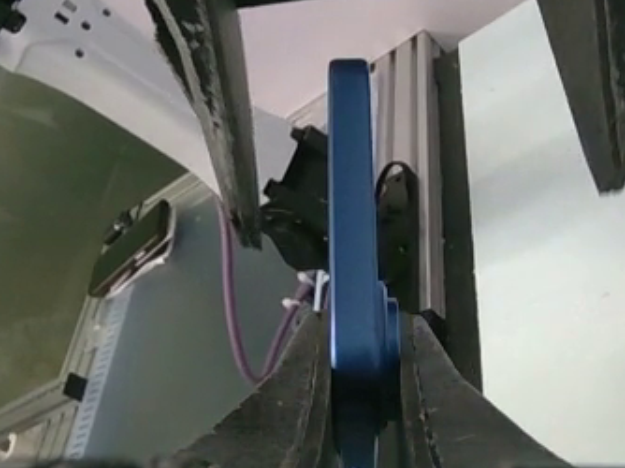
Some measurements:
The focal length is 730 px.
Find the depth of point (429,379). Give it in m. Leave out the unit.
0.10
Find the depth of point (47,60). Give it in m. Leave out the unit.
0.46
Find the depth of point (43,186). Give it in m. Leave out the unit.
1.78
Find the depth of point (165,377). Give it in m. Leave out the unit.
0.79
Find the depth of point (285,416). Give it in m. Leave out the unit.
0.09
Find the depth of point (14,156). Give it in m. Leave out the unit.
1.73
